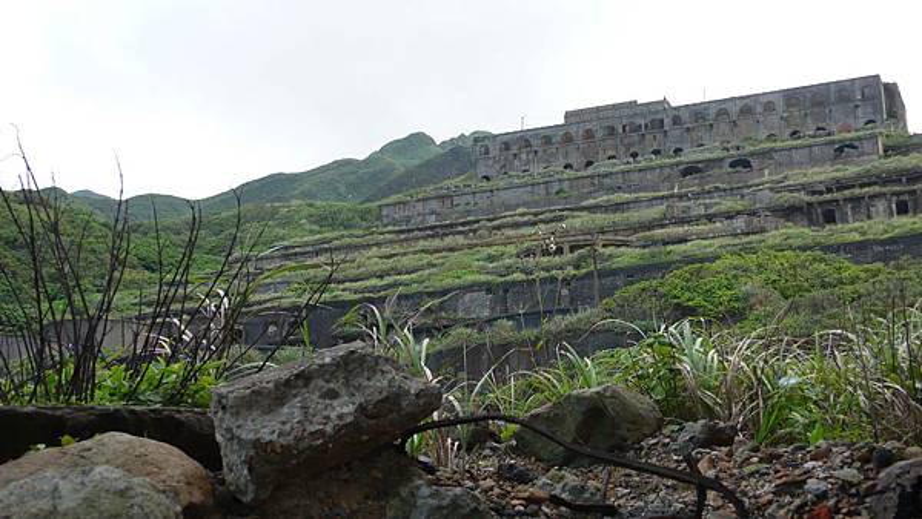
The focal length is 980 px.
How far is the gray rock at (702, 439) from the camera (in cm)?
378.1
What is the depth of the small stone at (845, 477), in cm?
291.1
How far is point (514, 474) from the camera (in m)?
3.56
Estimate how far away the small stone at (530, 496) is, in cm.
313.5
